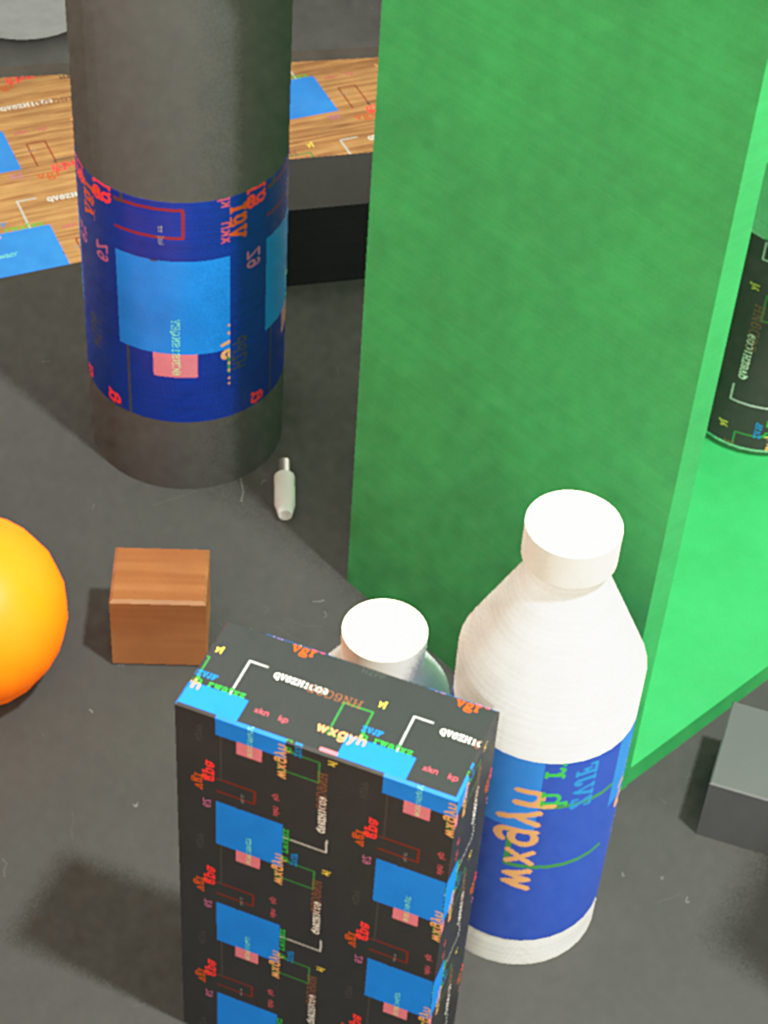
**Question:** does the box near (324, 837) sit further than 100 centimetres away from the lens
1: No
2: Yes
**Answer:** 1

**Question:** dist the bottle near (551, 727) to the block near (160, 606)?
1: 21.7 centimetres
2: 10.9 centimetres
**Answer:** 1

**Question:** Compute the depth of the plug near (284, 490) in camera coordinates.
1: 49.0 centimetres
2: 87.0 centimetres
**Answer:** 2

